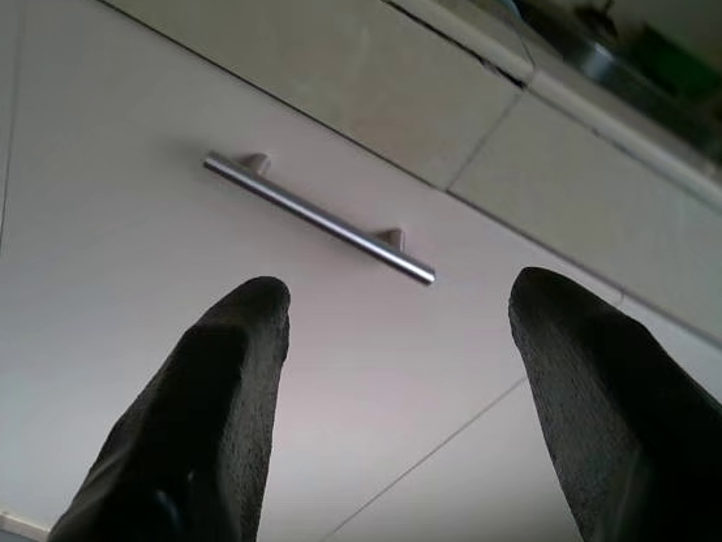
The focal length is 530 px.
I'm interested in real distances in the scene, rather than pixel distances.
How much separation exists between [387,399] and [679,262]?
238mm

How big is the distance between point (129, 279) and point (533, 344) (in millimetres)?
370

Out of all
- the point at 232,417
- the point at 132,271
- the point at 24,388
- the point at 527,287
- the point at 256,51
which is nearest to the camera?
the point at 232,417

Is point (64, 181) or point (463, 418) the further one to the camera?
point (463, 418)

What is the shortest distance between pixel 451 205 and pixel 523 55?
3.63 inches

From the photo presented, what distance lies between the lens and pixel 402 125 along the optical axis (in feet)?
0.944

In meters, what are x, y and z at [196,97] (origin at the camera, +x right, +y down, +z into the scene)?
(-0.094, -0.100, 0.298)

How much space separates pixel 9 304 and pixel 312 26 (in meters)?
0.364

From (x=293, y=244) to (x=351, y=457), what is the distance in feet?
0.835

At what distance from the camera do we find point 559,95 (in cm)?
26.7

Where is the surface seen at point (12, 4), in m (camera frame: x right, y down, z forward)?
(-0.190, -0.145, 0.281)

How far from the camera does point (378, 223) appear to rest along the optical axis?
33.3 cm

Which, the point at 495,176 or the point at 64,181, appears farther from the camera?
the point at 64,181

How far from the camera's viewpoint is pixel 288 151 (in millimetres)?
311

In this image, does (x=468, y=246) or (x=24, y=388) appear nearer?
(x=468, y=246)

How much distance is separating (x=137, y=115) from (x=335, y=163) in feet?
0.402

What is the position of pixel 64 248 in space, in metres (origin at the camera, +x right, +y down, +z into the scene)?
(-0.223, -0.017, 0.393)

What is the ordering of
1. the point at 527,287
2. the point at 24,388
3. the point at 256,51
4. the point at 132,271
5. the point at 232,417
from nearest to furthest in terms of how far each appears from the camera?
the point at 232,417 < the point at 527,287 < the point at 256,51 < the point at 132,271 < the point at 24,388

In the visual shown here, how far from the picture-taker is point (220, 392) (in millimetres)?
62

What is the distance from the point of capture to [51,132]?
13.00 inches

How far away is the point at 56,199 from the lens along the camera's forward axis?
14.38 inches

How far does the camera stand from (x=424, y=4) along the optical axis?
0.815 feet

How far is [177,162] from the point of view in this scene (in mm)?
327
